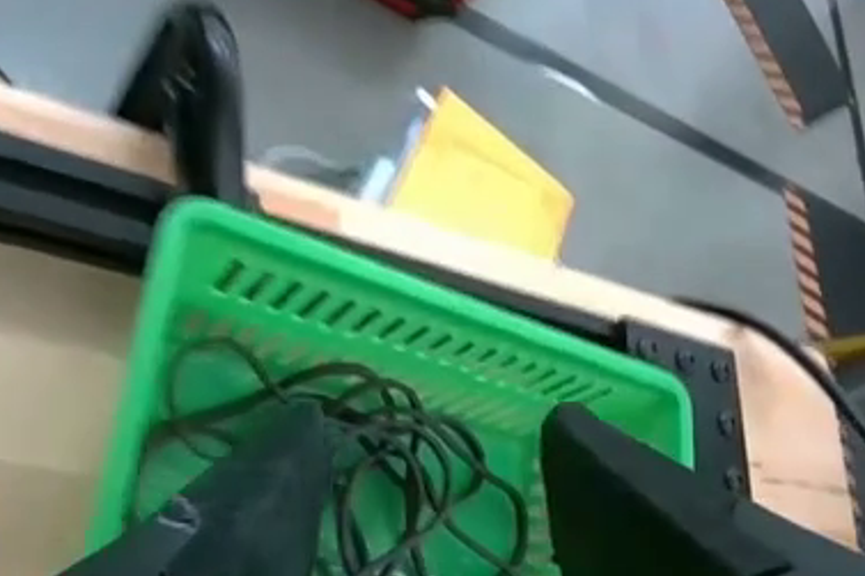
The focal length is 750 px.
Query: You're trying to reach the green basket at (253, 283). Move left or right?
Result: Left.
Query: How deep is the green basket at (253, 283) relative to the fingertips, in the gripper's pointing direction?
Result: Roughly 68 mm.
